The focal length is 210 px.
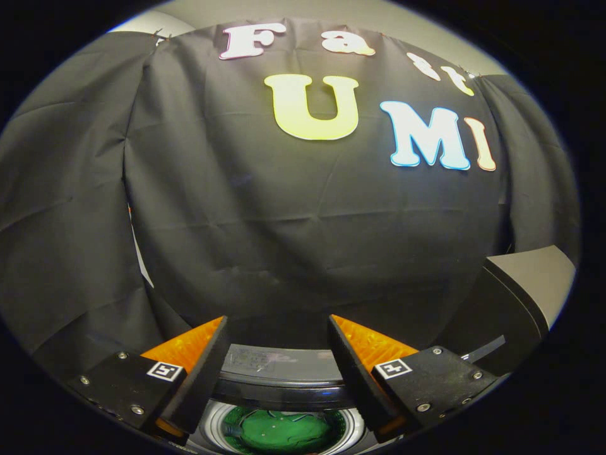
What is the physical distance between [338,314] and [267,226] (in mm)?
479

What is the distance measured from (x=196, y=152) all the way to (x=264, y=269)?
0.488 m

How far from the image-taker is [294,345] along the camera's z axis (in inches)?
29.48

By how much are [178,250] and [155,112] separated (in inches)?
21.50

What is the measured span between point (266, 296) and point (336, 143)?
64.0cm

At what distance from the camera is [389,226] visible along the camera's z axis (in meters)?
0.687

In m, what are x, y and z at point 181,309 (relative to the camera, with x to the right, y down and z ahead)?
(-0.438, 0.342, 0.605)

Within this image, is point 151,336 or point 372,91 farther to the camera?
point 372,91

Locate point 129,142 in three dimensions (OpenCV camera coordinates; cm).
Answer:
(-53.8, -32.4, 42.5)

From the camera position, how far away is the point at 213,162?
1.833 ft

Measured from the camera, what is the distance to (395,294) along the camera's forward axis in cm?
74.5

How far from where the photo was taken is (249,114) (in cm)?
55.1

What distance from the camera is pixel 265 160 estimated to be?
1.950ft

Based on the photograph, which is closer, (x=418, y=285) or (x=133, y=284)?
(x=133, y=284)

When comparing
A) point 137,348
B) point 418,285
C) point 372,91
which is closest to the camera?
point 137,348

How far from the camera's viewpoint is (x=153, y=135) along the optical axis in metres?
0.458

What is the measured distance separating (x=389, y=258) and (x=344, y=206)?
28.1cm

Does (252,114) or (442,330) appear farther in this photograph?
(442,330)

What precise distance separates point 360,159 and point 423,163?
25.7cm

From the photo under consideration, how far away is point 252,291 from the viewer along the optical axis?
2.184 ft

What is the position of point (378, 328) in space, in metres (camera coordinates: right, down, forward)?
(0.349, 0.504, 0.776)

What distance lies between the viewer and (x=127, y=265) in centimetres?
44.0

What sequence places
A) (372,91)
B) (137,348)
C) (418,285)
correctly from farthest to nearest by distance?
(418,285)
(372,91)
(137,348)
